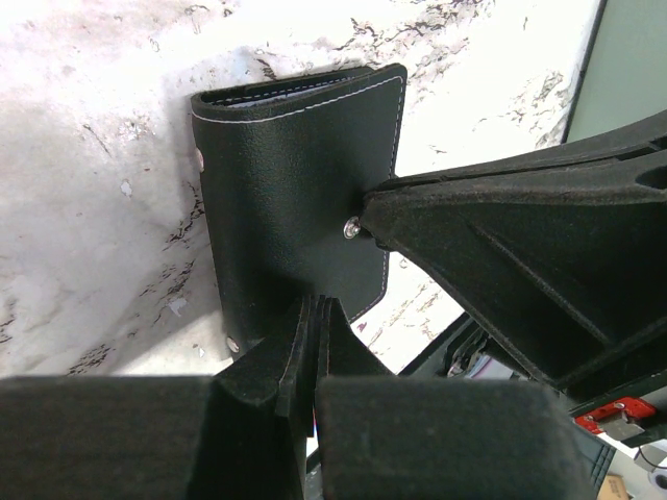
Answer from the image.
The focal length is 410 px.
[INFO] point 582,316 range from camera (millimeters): 106
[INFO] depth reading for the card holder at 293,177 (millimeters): 117
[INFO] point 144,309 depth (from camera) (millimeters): 126
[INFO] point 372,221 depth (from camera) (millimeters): 137
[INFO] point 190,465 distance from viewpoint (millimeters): 30
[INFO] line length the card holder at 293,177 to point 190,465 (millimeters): 95
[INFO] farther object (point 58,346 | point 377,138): point 377,138
